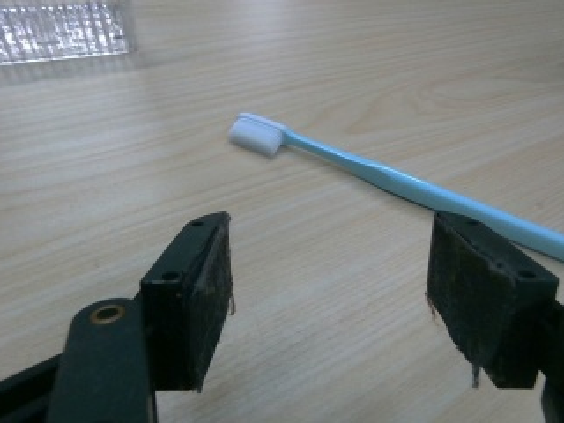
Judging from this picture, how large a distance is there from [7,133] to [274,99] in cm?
13.3

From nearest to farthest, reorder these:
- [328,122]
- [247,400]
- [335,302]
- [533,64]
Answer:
[247,400]
[335,302]
[328,122]
[533,64]

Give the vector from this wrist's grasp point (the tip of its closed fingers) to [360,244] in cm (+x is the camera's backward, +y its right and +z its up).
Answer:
(-4.8, 1.7, -0.7)

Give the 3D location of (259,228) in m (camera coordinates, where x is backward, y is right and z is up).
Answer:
(-0.160, -0.009, -0.007)

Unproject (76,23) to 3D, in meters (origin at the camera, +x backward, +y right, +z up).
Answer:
(-0.216, -0.114, 0.104)

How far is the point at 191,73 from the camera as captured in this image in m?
0.233

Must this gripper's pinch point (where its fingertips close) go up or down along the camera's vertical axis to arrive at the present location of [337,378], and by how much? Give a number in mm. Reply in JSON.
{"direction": "down", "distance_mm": 47}

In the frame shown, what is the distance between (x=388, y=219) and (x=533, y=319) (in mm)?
107

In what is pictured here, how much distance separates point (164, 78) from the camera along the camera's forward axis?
0.740ft

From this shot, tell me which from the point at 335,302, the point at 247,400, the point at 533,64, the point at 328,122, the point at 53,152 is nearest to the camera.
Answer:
the point at 247,400

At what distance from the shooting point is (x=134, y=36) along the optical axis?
23.4 cm

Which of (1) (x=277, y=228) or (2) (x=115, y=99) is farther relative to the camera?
(2) (x=115, y=99)

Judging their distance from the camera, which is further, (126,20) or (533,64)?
(533,64)

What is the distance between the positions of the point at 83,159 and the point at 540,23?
0.452 meters

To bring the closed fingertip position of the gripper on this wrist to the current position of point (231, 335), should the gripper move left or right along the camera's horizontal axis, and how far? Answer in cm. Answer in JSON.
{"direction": "left", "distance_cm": 3.3}

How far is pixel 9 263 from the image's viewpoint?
0.138 meters

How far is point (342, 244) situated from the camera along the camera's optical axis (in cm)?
15.9

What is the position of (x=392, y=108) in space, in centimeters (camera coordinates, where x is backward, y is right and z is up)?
(-23.1, 6.8, 6.3)

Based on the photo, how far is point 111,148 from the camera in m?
0.183

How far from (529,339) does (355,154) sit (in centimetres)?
14.2

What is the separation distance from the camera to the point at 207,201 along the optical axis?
16.6 centimetres

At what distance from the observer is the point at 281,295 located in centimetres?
14.0

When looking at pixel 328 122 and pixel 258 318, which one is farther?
pixel 328 122

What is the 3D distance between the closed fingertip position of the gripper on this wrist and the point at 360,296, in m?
0.043

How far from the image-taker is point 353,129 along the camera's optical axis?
21.2 centimetres

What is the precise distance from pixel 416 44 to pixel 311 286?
0.246 m

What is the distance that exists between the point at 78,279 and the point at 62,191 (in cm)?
4.6
